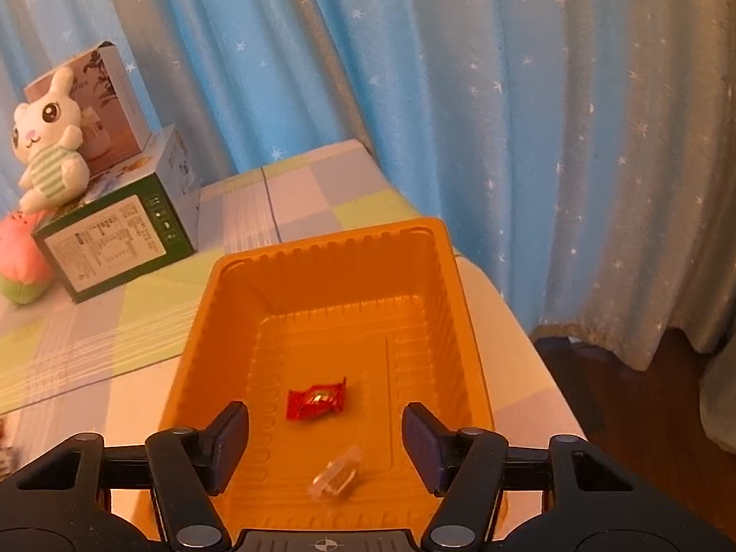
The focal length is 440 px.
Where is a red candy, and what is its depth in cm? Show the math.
Pixel: (305, 404)
Edges: (288, 407), (345, 395)
Size in pixels = sqrt((345 - 288)^2 + (407 - 395)^2) = 58 px
Real size ≈ 4.5 cm
Depth = focal length * real size / size in pixels = 440 * 4.5 / 58 = 34.1 cm
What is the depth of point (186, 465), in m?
0.079
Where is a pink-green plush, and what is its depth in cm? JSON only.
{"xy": [22, 274], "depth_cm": 53.1}
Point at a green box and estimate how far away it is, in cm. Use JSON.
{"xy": [131, 224], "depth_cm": 51.2}
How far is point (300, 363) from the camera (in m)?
0.376
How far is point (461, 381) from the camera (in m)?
0.254
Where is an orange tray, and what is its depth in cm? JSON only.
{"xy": [370, 308], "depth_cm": 40.3}
